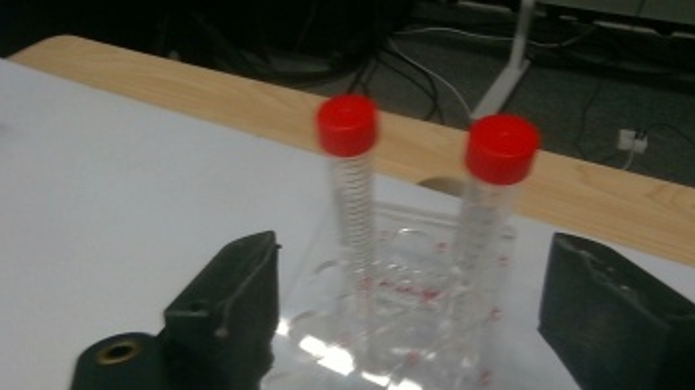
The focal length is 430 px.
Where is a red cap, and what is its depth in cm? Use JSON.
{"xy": [504, 134], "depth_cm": 12.7}
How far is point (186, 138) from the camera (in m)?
0.350
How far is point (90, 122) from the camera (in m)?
0.374
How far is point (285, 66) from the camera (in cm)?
155.0
